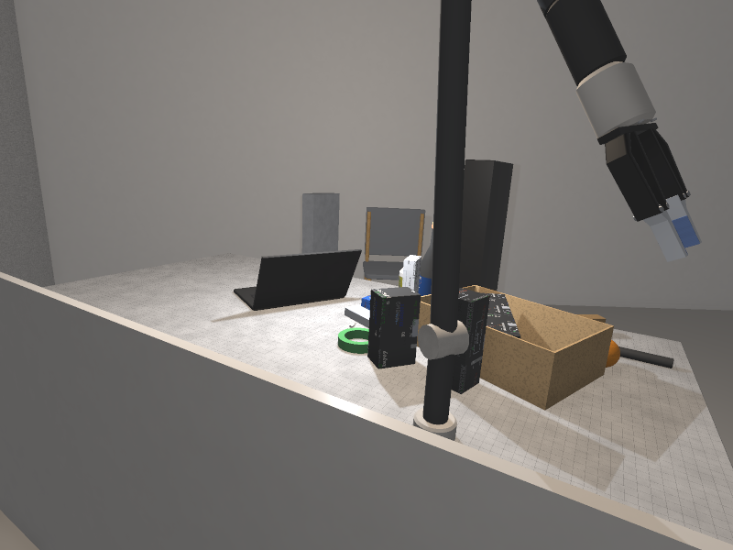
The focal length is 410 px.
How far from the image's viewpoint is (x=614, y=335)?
1197 millimetres

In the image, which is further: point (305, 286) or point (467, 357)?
point (305, 286)

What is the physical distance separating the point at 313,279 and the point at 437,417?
28.05 inches

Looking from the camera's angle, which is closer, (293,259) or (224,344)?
(224,344)

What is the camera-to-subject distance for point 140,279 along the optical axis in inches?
60.22

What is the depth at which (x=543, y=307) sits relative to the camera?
3.414 ft

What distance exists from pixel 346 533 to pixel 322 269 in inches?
32.69

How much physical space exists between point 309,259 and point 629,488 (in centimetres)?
90.3

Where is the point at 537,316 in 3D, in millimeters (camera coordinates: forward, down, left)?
(1057, 107, -439)

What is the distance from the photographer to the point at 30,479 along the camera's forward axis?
110.8cm

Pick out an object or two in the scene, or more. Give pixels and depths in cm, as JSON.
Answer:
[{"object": "box", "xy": [393, 326], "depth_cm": 90.8}, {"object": "laptop", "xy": [300, 279], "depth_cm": 125.7}]

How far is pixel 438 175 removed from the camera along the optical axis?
1.976 ft

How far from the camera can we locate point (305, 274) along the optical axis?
1253 millimetres

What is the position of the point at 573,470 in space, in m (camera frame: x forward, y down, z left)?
(0.630, 0.300, -0.317)

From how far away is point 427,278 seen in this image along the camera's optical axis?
3.735 feet

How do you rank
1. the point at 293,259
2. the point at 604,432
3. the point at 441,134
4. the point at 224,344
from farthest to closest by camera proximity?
the point at 293,259
the point at 224,344
the point at 604,432
the point at 441,134

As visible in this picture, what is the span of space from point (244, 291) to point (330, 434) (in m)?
0.982

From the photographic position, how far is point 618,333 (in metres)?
1.213
